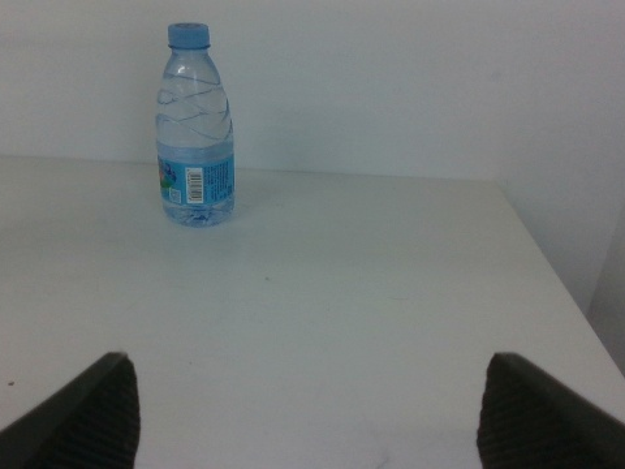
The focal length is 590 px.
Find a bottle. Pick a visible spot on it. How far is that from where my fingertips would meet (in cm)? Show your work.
Where the fingertips would meet: pixel (315, 391), depth ≈ 11.9 cm
Bottle: pixel (194, 128), depth ≈ 48.3 cm
Ahead = object depth - fingertip depth = 48.3 - 11.9 = 36.4 cm
Right of the fingertips ≈ -7.8 cm
Down from the fingertips ≈ -11.9 cm
Total distance = √(ahead² + right² + down²) = √(36.4² + (-7.8)² + (-11.9)²) = 39.1 cm
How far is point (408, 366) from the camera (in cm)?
36.9
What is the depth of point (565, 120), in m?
0.617
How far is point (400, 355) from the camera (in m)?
0.378
